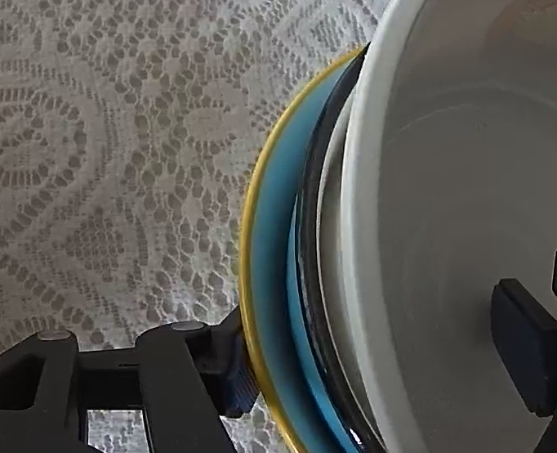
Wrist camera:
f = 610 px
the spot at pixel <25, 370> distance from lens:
9cm
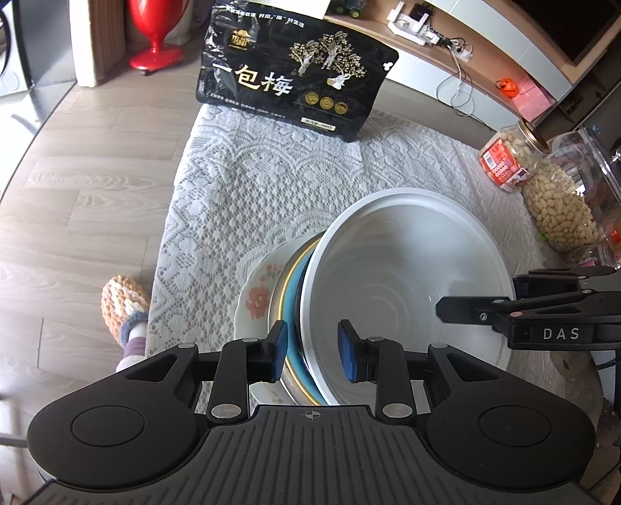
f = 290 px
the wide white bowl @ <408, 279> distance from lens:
19cm
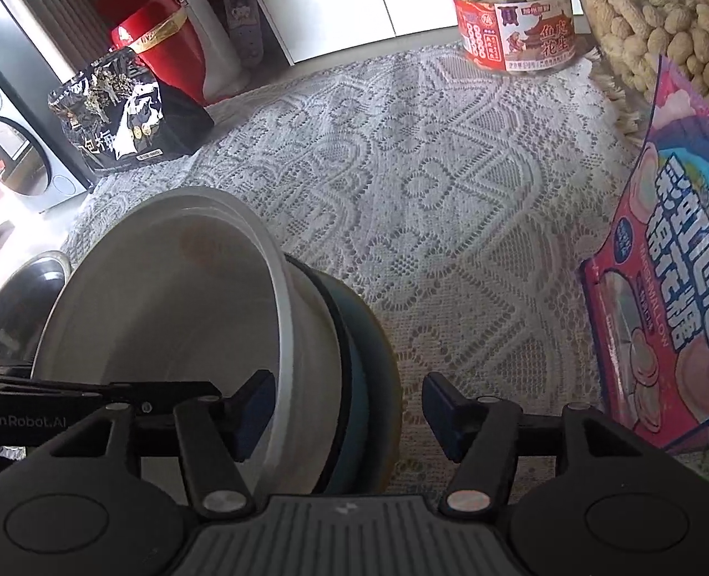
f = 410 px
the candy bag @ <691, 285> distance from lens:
11cm
